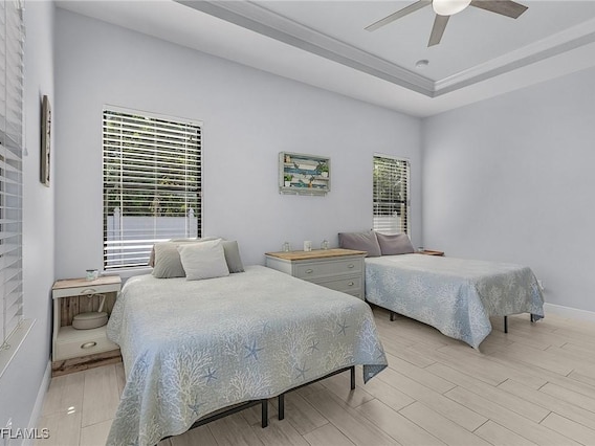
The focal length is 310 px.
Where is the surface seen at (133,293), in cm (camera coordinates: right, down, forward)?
(-121, 52, 236)

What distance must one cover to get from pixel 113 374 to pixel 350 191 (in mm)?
3510

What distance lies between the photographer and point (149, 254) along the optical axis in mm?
3159

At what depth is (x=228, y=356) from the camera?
160 cm

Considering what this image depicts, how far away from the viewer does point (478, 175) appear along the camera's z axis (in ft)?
15.0

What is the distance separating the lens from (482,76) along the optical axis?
3893 millimetres

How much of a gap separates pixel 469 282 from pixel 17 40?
3416 millimetres

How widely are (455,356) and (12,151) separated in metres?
3.31

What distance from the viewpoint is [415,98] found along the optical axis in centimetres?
456

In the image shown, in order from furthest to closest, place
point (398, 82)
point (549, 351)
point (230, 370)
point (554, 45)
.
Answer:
point (398, 82), point (554, 45), point (549, 351), point (230, 370)

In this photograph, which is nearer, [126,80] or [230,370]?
[230,370]

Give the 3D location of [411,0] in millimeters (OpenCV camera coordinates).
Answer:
(1055, -2055, 2810)

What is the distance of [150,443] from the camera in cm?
138

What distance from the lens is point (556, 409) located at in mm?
1897

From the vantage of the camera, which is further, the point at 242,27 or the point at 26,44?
the point at 242,27

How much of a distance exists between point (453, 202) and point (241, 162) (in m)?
3.48

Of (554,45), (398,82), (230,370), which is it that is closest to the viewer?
(230,370)

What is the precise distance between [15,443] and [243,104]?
3.30 meters

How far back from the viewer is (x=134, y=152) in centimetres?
310

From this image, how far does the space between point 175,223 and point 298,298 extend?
5.90ft

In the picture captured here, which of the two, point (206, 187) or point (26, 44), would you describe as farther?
point (206, 187)

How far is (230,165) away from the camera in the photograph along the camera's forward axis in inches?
140

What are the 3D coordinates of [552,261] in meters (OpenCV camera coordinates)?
(3.26, 0.49, 3.80)
